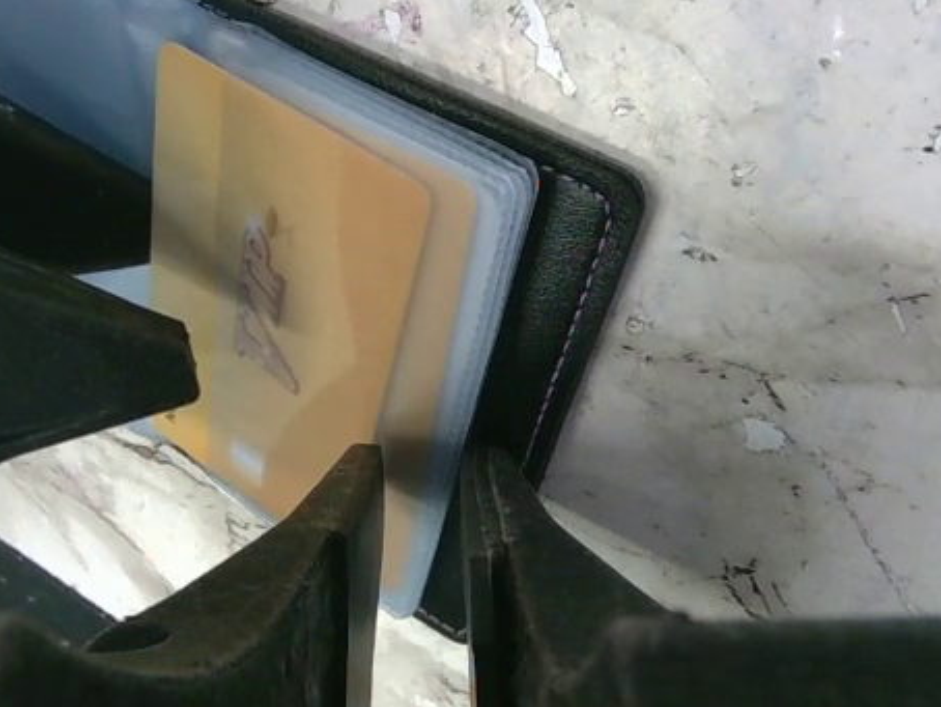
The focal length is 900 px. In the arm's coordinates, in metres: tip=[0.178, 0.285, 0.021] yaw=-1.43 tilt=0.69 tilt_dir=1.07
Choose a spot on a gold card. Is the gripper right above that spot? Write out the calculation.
Gold card: at (287, 202)
Spot straight below the gripper: (425, 463)
Gap right in the picture ≈ -0.023 m
Gap up in the picture ≈ 0.042 m
Picture right, in the arm's axes = (cos(yaw), sin(yaw)) = (cos(-1.43), sin(-1.43)) = (0.140, -0.990)
Picture up, in the arm's axes = (-sin(yaw), cos(yaw)) = (0.990, 0.140)
Move = gap right × picture right + gap up × picture up = -0.023 × (0.140, -0.990) + 0.042 × (0.990, 0.140) = (0.038, 0.029) m
New position = tip + move = (0.178, 0.285) + (0.038, 0.029) = (0.216, 0.314) m
Distance to move = √(0.038² + 0.029²) = 0.048 m
Lined up (within 0.02 m)? 0.048 ≥ 0.02, so no
